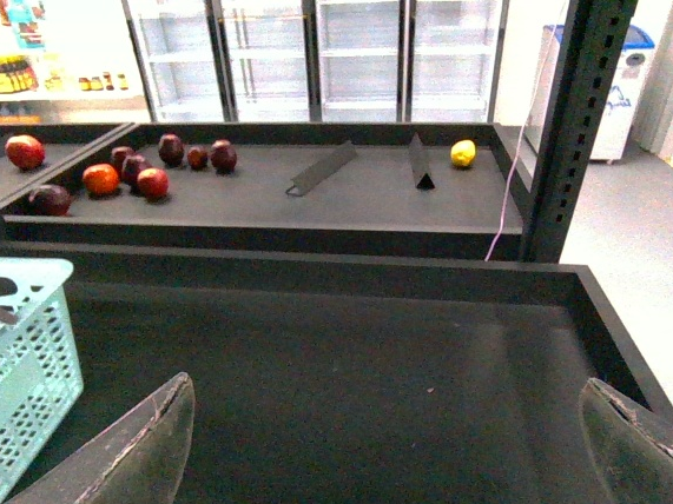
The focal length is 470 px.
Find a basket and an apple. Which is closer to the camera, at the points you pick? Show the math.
Basket: at (26, 382), depth: about 51.5 cm
Apple: at (24, 150), depth: about 138.6 cm
Comparison: 51.5 < 138.6
Closer to the camera: basket
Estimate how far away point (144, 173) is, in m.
1.197
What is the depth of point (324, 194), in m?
1.195
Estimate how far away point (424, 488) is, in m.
0.515
